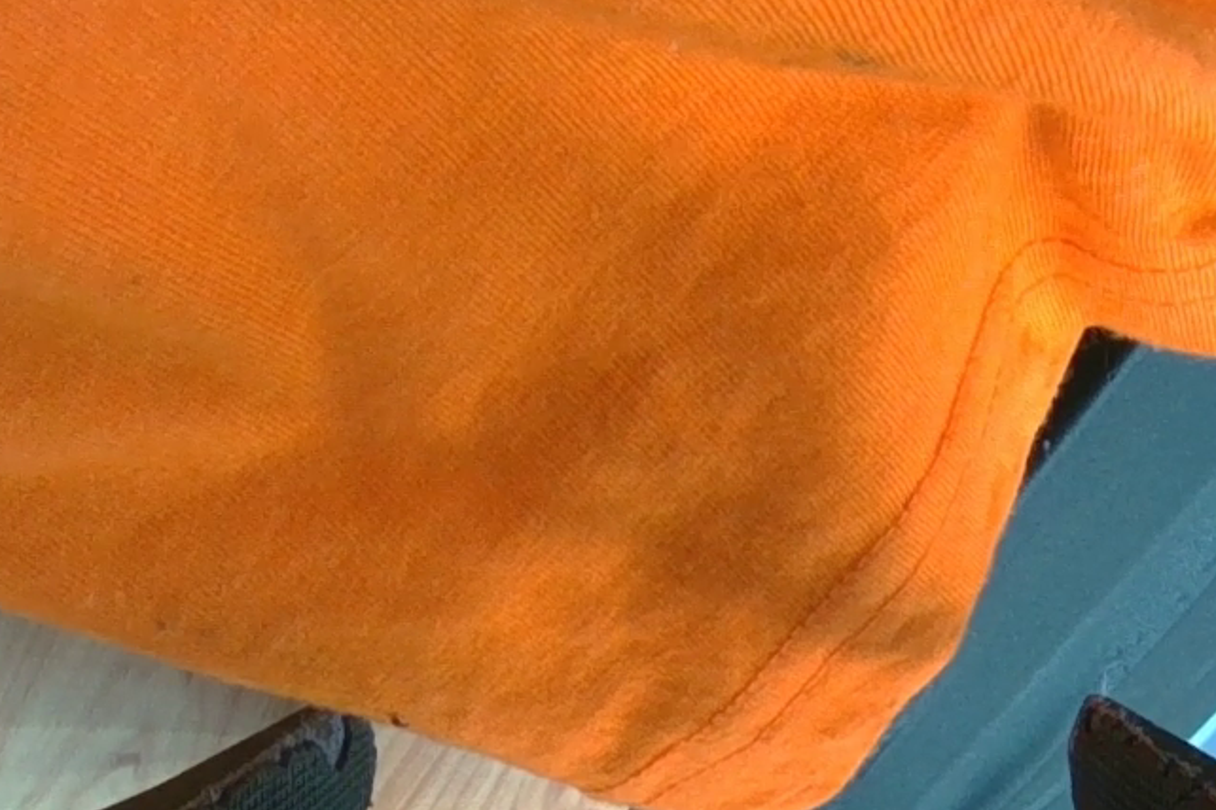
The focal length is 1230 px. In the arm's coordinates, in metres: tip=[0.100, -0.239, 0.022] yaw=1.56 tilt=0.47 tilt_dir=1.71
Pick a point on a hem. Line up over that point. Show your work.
Hem: pixel (739, 720)
Going straight down, the gripper lands at: (710, 717)
Gap right in the picture: about 0.001 m
Gap up in the picture: about 0.006 m
Picture right, in the arm's axes = (cos(yaw), sin(yaw)) = (cos(1.56), sin(1.56)) = (0.011, 1.000)
Picture up, in the arm's axes = (-sin(yaw), cos(yaw)) = (-1.000, 0.011)
Move = gap right * picture right + gap up * picture up = 0.001 * (0.011, 1.000) + 0.006 * (-1.000, 0.011) = (-0.006, 0.001) m
Goal = tip + move = (0.100, -0.239) + (-0.006, 0.001) = (0.094, -0.238) m
Distance to move = sqrt((-0.006)^2 + 0.001^2) = 0.006 m
Lined up before the move (within 0.02 m)? 0.006 < 0.02, so yes
